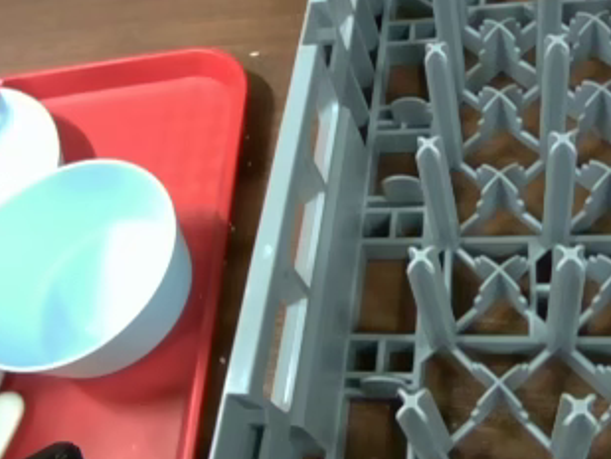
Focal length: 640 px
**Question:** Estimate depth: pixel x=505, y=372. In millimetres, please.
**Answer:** 280 millimetres

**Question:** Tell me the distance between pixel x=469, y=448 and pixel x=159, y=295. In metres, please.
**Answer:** 0.160 metres

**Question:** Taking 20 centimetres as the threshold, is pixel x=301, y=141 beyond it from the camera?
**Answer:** yes

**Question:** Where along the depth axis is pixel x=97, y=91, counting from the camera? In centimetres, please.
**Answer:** 47.6 centimetres

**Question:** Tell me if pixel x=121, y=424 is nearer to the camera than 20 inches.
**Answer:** yes

